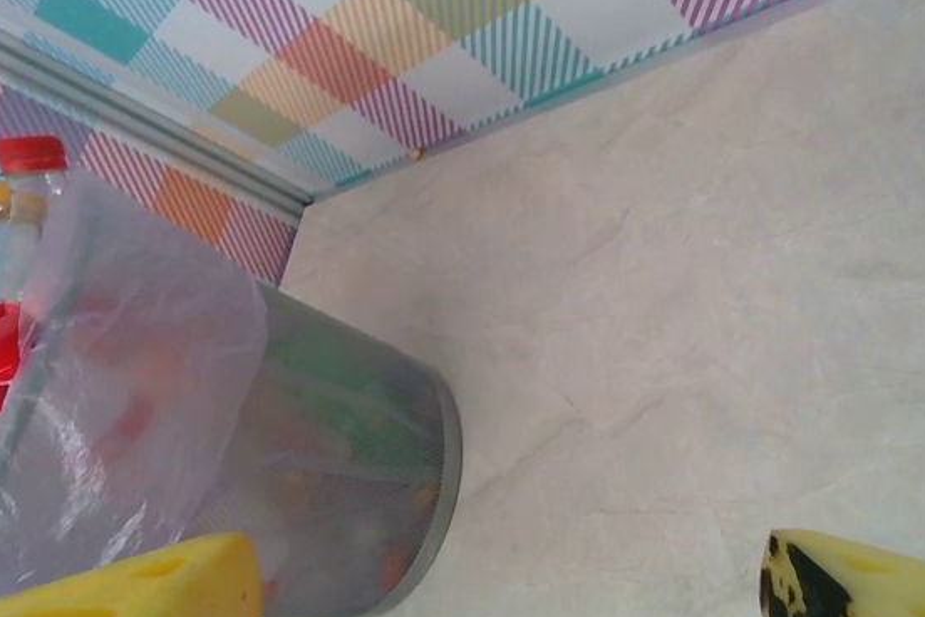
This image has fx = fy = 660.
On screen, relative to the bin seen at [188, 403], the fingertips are lower.
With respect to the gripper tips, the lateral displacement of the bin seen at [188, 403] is 15.1 centimeters left.
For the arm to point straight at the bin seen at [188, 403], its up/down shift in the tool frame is 10.3 centimeters down.
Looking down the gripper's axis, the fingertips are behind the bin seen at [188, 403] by 19.5 centimeters.
